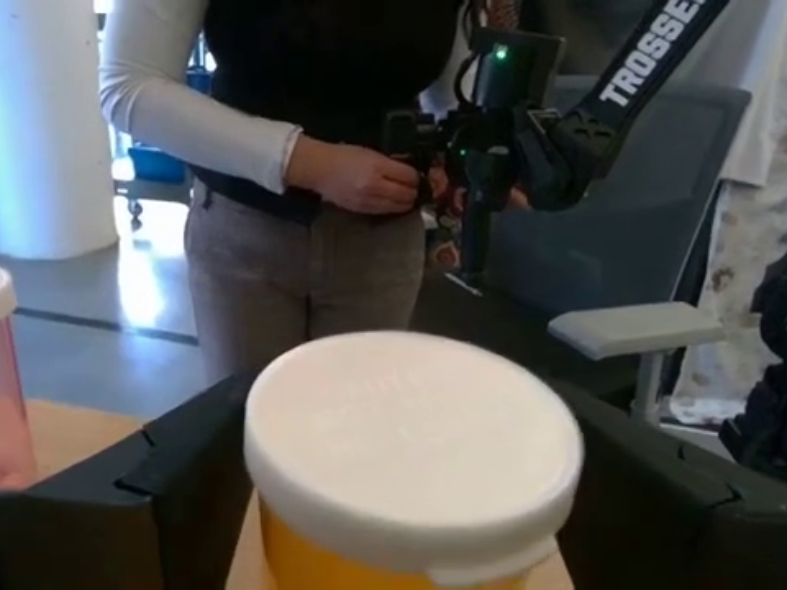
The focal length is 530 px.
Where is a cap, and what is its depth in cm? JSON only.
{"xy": [413, 444], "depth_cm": 7.5}
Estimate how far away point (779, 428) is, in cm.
34.1
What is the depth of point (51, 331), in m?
1.864
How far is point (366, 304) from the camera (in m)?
0.647
